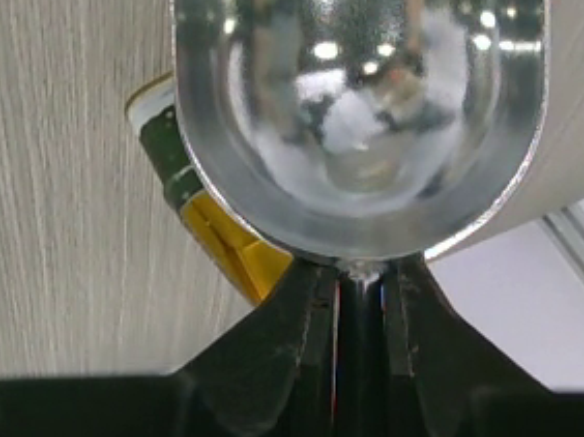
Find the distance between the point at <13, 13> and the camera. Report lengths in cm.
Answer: 27.2
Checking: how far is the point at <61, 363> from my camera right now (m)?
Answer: 0.499
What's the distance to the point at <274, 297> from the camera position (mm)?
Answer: 106
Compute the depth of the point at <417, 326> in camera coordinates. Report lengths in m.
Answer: 0.095
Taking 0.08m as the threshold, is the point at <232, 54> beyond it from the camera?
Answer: Yep.
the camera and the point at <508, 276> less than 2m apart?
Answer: Yep.
